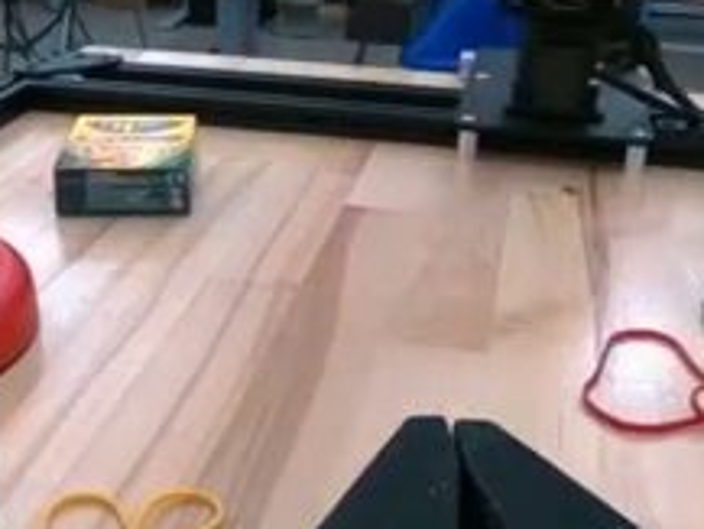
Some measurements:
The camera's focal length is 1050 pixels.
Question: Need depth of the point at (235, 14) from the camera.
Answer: The point at (235, 14) sits about 90.0 inches away.

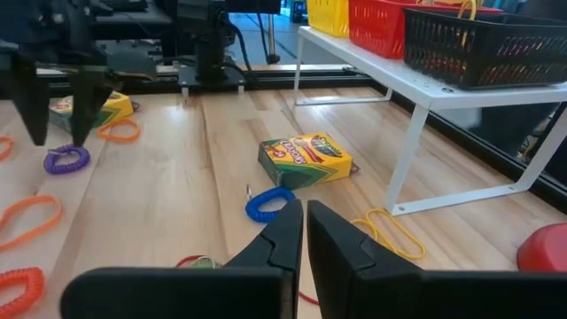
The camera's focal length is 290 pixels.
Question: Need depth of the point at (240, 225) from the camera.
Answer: The point at (240, 225) sits about 11.2 inches away.

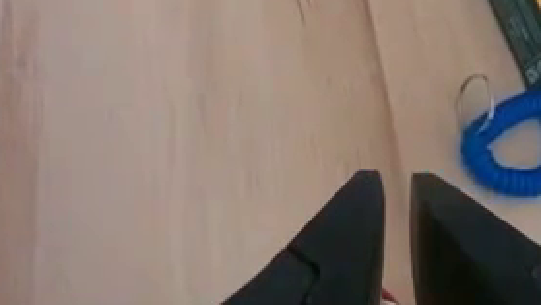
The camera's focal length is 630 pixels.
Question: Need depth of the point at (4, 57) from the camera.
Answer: The point at (4, 57) sits about 8.5 inches away.

